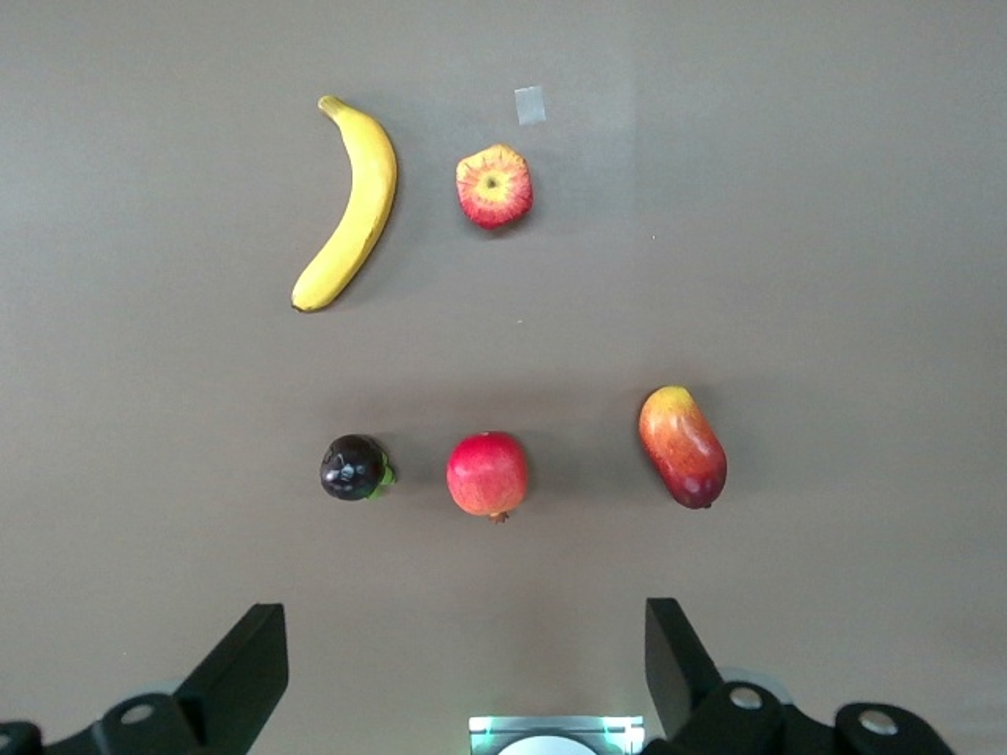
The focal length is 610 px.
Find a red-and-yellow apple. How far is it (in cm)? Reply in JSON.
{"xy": [494, 180], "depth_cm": 49.9}
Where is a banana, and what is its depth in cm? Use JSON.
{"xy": [354, 236], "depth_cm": 54.3}
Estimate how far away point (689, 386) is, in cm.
58.9
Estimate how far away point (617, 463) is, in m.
0.611
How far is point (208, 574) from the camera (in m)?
0.662
